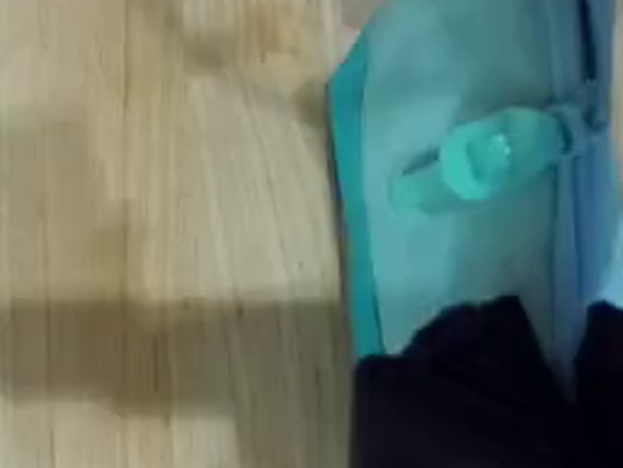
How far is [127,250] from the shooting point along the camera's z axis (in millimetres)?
276

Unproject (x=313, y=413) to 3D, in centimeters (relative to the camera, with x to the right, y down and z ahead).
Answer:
(0.1, 5.5, 27.0)

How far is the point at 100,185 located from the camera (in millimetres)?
280

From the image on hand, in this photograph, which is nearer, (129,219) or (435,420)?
(435,420)

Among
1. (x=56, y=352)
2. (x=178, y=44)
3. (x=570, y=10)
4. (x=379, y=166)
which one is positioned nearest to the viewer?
(x=570, y=10)

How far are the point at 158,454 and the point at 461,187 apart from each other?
12.8 centimetres

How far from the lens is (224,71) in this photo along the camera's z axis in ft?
0.95

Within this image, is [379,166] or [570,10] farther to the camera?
[379,166]

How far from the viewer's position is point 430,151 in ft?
0.70

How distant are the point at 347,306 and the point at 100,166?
90mm

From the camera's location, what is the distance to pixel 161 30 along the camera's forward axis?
291 millimetres

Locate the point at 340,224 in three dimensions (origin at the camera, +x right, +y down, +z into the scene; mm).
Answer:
(9, -3, 282)

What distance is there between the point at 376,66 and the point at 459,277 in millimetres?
62

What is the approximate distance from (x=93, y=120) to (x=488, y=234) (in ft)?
0.47

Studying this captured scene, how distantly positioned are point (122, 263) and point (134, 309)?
0.01m

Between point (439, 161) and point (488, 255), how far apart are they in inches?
1.02

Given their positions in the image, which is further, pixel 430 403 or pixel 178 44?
pixel 178 44

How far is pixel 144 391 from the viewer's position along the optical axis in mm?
268

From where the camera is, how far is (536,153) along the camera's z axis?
189mm

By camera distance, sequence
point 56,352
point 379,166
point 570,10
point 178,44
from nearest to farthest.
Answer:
point 570,10, point 379,166, point 56,352, point 178,44

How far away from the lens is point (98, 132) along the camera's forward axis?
28.3 centimetres

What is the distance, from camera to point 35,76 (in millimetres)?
286

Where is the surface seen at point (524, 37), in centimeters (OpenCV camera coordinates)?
(4.7, -4.3, 19.5)
